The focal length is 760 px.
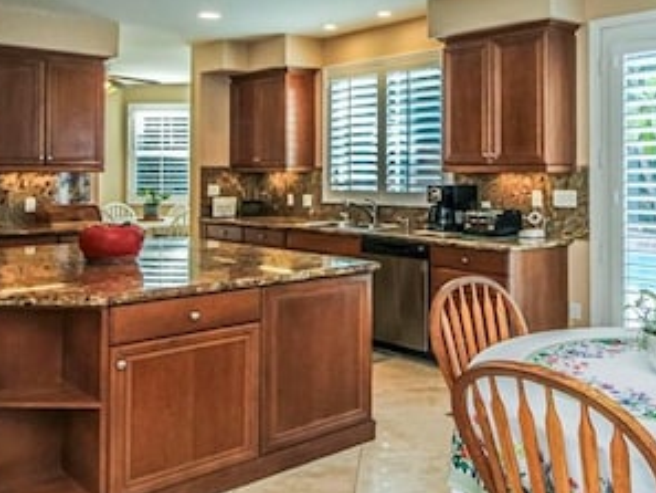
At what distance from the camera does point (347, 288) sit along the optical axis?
11.2ft

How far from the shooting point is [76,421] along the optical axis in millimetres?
2909

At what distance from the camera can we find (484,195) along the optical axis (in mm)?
5361

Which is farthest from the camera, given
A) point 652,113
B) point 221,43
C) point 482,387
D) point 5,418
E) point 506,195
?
point 221,43

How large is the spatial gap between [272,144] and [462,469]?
16.8 feet

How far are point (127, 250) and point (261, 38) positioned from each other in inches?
148

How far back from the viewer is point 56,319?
9.65ft

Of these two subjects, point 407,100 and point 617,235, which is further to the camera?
point 407,100

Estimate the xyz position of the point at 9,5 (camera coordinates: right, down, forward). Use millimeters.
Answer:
(-2288, -1750, 5624)

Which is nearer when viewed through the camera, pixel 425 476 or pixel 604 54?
pixel 425 476

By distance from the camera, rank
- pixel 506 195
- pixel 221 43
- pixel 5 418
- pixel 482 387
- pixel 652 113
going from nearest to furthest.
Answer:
1. pixel 482 387
2. pixel 5 418
3. pixel 652 113
4. pixel 506 195
5. pixel 221 43

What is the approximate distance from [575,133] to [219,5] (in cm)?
267

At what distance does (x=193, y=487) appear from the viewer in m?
2.94

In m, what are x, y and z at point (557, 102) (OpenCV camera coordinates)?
(1.43, -0.89, 4.58)

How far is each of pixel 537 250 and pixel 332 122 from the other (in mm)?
2692

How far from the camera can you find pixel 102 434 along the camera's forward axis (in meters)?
2.71

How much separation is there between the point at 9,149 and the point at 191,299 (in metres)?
3.67

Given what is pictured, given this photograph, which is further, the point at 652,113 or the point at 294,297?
the point at 652,113

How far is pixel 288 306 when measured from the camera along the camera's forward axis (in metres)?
3.18

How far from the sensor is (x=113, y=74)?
9.06m

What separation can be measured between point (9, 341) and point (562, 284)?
10.5 ft

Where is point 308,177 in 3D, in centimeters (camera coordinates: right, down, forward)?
(-17, -64, 700)

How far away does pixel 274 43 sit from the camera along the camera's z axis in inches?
262
